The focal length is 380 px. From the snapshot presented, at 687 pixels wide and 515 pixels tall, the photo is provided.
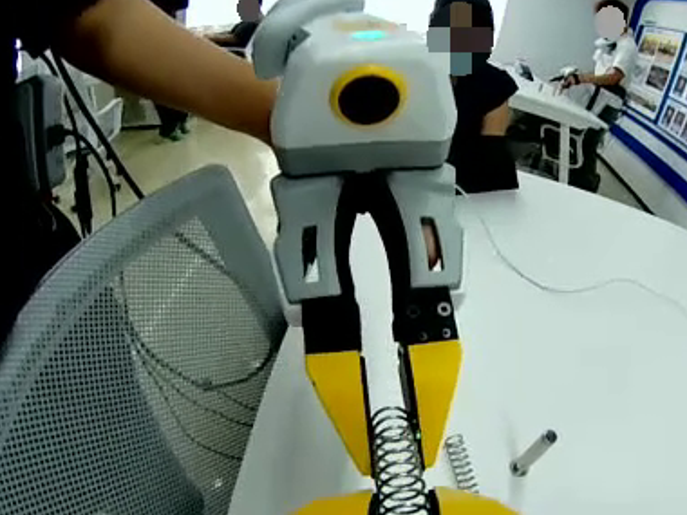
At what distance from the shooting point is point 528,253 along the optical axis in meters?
0.504

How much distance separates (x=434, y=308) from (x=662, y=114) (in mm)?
4024

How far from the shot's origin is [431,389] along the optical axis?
5.42 inches

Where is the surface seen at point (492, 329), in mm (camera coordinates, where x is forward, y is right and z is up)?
(377, 157, -75)

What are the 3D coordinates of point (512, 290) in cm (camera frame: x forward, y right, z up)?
(43.3, 20.6, -3.7)

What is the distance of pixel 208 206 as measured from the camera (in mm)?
314

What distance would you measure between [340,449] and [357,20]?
0.275 m

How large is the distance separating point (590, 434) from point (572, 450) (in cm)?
3.1

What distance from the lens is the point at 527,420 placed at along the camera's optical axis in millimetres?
288

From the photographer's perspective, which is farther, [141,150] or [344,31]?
[141,150]

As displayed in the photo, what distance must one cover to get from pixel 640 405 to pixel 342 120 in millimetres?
406

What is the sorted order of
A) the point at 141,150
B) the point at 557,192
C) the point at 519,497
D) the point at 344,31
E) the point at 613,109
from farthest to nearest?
the point at 141,150, the point at 613,109, the point at 557,192, the point at 519,497, the point at 344,31

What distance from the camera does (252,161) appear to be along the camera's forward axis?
2622mm

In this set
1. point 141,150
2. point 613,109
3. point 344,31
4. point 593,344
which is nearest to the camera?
point 344,31

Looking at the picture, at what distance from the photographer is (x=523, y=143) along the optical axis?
59.5 centimetres

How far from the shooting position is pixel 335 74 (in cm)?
12.5

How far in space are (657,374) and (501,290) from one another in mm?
230

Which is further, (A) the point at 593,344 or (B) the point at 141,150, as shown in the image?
(B) the point at 141,150

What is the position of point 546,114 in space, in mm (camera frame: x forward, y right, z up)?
(1849, 1107, 860)

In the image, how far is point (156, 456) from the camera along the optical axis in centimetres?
23.4

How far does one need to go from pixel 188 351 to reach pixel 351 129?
23.0 centimetres

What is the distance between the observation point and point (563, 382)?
321mm

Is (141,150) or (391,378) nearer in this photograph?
(391,378)
